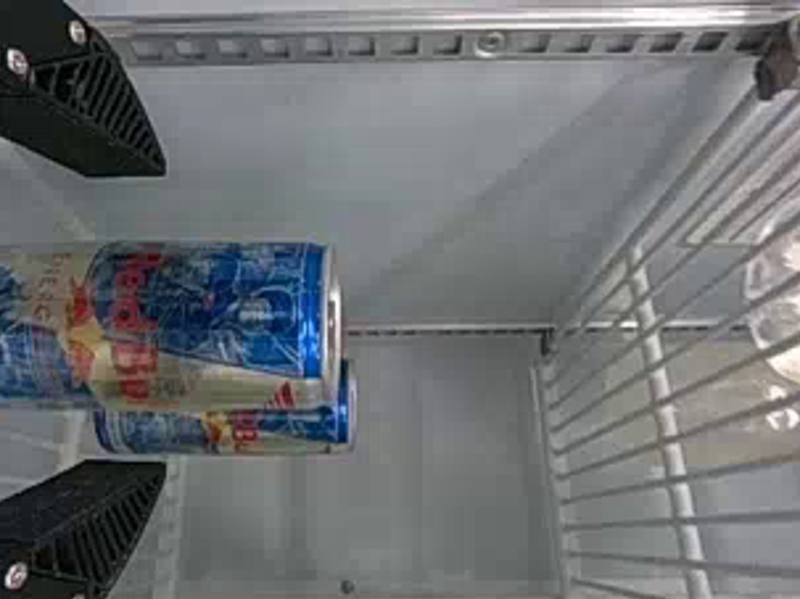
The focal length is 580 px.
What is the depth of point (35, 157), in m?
0.243
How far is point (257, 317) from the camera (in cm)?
15.8
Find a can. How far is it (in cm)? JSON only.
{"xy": [128, 325], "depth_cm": 15.8}
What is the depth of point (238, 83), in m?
0.203
